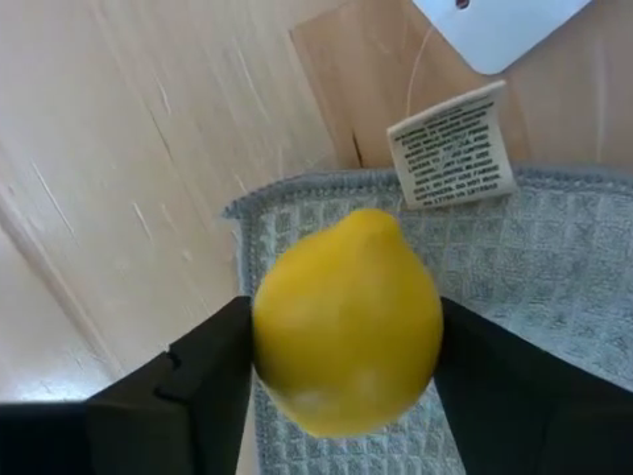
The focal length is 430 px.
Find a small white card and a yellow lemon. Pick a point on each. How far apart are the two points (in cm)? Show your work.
Small white card: at (438, 169), depth ~ 11.6 cm
Yellow lemon: at (347, 314), depth ~ 8.7 cm
Difference in the image plane ~ 4.4 cm
Depth difference = 11.6 - 8.7 = 2.9 cm
Distance = sqrt(difference in the image plane**2 + depth difference**2) = sqrt(4.4**2 + 2.9**2) = 5.3 cm
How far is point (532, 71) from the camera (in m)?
0.124
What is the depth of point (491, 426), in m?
0.075
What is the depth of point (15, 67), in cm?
14.8
